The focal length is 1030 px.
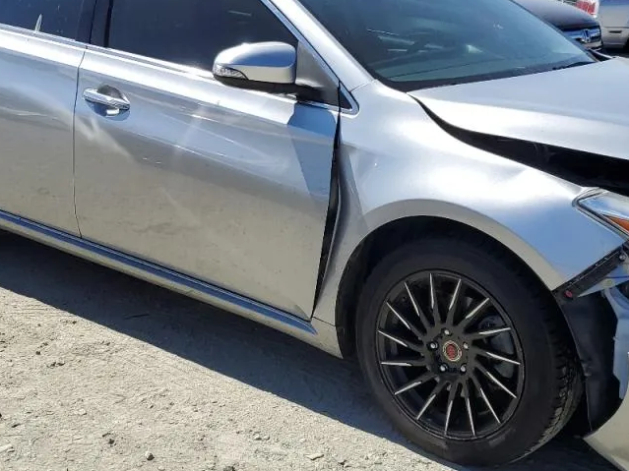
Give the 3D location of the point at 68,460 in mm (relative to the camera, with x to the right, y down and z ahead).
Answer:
(-800, 733, 3430)

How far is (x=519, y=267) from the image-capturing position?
120 inches

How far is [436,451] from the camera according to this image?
341 centimetres

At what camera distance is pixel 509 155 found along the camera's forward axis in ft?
10.5

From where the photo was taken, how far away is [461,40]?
13.4 ft

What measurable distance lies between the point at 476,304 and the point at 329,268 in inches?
23.1

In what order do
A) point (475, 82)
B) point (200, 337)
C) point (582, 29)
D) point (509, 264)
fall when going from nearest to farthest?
point (509, 264) → point (475, 82) → point (200, 337) → point (582, 29)

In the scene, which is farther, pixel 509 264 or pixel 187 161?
pixel 187 161

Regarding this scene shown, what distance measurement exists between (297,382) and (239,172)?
2.88 feet

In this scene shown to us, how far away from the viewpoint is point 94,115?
418cm

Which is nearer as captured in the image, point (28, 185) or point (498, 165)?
point (498, 165)

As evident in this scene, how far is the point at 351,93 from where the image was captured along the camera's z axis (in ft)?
11.6

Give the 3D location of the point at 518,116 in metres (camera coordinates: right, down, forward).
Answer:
(0.64, -0.38, 3.23)

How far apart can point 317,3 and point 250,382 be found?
57.8 inches

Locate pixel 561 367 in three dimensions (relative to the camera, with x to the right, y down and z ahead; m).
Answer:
(0.72, 0.38, 3.01)

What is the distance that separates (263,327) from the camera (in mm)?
4515

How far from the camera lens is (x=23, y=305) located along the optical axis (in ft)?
15.6

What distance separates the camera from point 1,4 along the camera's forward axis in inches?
189

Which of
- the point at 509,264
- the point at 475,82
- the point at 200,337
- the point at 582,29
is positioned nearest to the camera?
the point at 509,264

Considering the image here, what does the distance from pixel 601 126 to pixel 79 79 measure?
7.21ft

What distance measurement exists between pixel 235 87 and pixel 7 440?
1.46m

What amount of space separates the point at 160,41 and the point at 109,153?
19.4 inches
